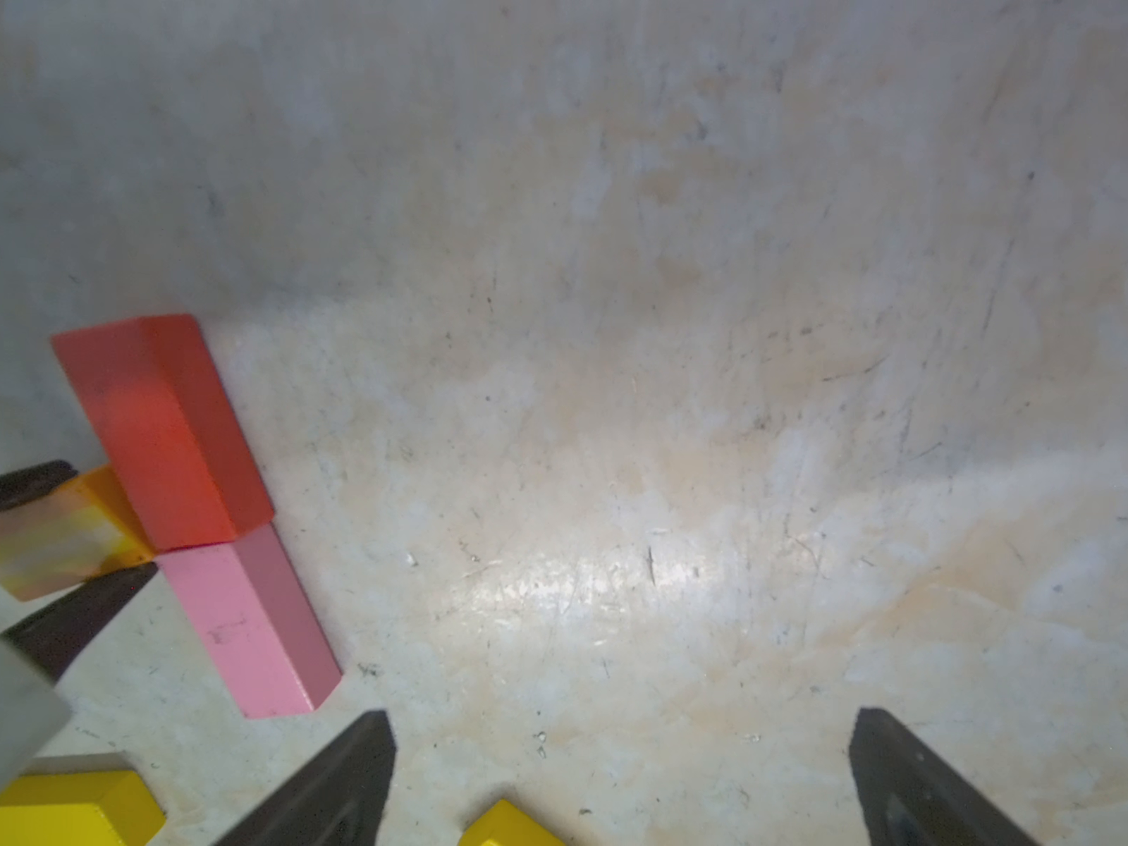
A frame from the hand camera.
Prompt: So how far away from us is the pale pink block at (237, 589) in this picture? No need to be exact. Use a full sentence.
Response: Along the camera's viewing axis, the pale pink block at (237, 589) is 142 millimetres out.

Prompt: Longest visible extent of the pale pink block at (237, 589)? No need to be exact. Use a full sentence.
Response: Judging from the image, the pale pink block at (237, 589) is about 59 millimetres long.

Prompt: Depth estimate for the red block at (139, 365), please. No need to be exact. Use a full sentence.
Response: From the viewpoint of this photo, the red block at (139, 365) is 121 millimetres away.

